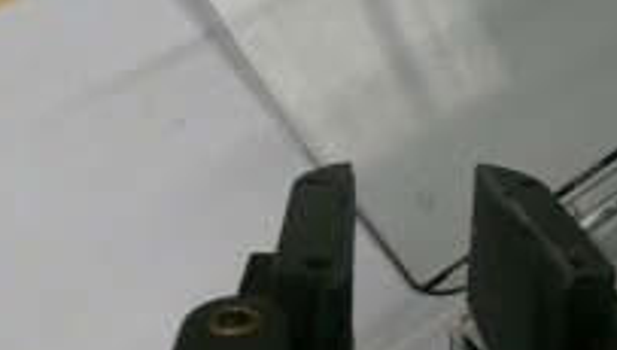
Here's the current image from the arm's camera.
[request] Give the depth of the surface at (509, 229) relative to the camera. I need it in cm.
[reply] The camera is separated from the surface at (509, 229) by 8.7 cm.
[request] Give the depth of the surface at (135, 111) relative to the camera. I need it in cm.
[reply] The camera is separated from the surface at (135, 111) by 22.7 cm.
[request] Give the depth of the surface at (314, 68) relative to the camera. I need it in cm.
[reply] The camera is separated from the surface at (314, 68) by 22.8 cm.
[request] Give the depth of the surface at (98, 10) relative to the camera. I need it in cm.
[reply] The camera is separated from the surface at (98, 10) by 26.9 cm.
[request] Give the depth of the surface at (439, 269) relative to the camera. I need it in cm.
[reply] The camera is separated from the surface at (439, 269) by 16.9 cm.
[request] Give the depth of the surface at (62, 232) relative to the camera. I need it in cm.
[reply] The camera is separated from the surface at (62, 232) by 19.8 cm.
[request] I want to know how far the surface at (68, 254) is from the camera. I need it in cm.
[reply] From where the picture was taken, the surface at (68, 254) is about 19.2 cm away.
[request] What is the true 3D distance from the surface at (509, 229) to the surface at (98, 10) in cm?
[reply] Going straight from the surface at (509, 229) to the surface at (98, 10) covers 22.2 cm.
